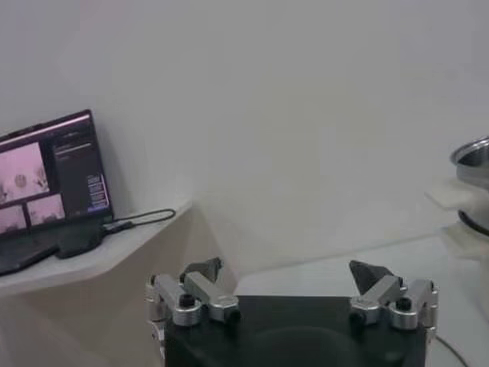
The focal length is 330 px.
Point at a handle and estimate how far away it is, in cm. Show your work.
Pixel: (453, 195)
Edges: (431, 187), (488, 208)
Size in pixels = sqrt((488 - 431)^2 + (208 - 187)^2) = 61 px
True size: about 7.0 cm
Distance = focal length * true size / size in pixels = 330 * 7.0 / 61 = 37.9 cm
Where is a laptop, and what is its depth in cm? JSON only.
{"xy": [39, 184], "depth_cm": 77.2}
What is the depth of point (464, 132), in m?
0.663
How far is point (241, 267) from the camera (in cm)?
78.1
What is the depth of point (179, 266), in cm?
80.1
